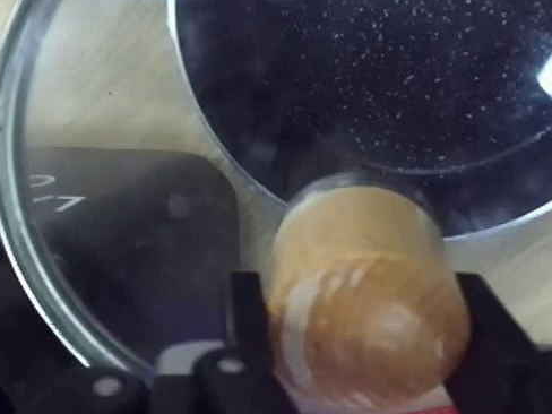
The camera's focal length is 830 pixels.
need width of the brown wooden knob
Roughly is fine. I'd say 33 millimeters.
